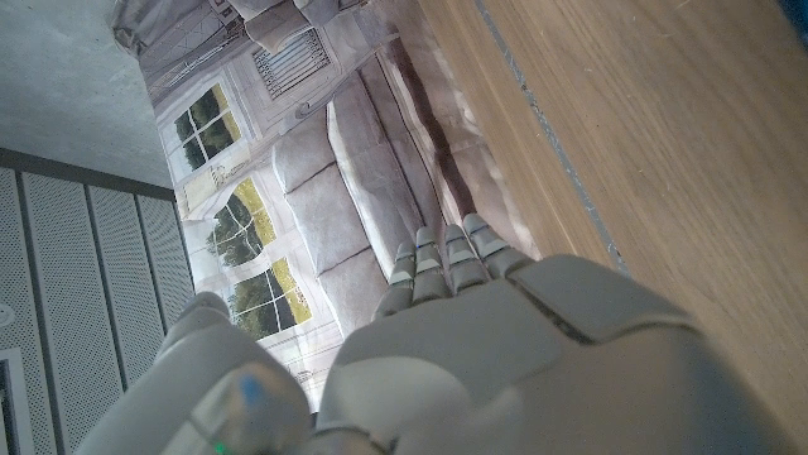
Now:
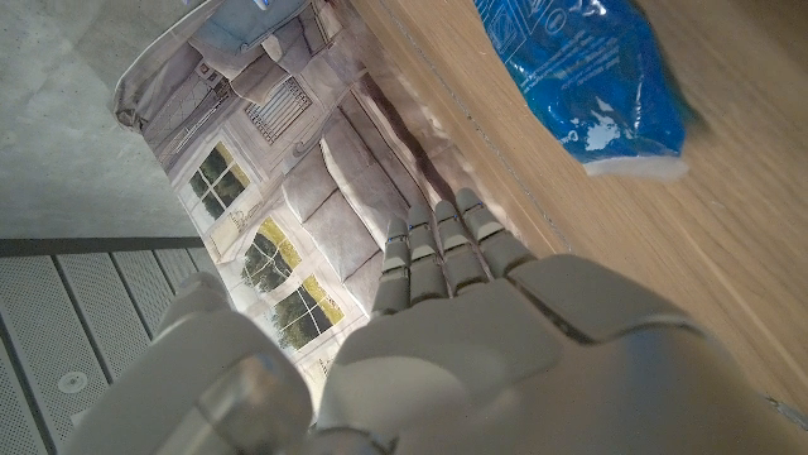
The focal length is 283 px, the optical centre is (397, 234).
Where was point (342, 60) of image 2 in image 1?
[374, 21]
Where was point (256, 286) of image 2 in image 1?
[221, 256]
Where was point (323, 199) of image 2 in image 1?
[316, 170]
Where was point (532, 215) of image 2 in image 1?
[581, 243]
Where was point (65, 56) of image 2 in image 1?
out of view
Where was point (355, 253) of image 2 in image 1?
[340, 244]
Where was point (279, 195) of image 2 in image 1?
[267, 155]
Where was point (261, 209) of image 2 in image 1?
[245, 168]
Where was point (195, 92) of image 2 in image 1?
[203, 25]
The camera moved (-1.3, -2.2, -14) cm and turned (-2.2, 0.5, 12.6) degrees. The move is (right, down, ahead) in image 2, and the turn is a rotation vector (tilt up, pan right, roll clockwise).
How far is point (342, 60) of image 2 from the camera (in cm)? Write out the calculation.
Match in image 1: (374, 21)
Lens distortion: small, but non-square pixels can throw off triangulation
Depth by eye ≈ 81.9 cm
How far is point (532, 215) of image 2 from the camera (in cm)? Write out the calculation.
Match in image 1: (581, 243)
Lens distortion: small
With the camera's turn undone = (581, 243) rotated by (2.2, -0.5, -12.6) degrees = (574, 192)
Shift in x = 574 - 532 = 42 px
Pixels from centre = 574 - 397 = 177 px
Depth = (focal length × move right - pixels from centre × move ahead) / shift = (283 × (-1.3) - 177 × (-14)) / 42 = (-367.9 - (-2478)) / 42 = 2110.1 / 42 = 50.2 cm
